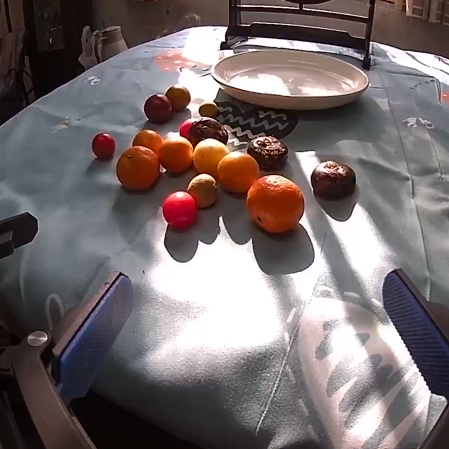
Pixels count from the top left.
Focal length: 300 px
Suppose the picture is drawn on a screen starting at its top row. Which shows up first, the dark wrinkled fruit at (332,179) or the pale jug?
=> The pale jug
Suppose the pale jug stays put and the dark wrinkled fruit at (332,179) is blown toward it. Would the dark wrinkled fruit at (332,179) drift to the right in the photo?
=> No
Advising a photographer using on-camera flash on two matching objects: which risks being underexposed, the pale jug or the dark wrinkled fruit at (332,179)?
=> The pale jug
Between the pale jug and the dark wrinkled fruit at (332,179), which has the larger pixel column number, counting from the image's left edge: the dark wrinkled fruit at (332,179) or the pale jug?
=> The dark wrinkled fruit
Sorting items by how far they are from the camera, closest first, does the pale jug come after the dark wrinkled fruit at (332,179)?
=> Yes
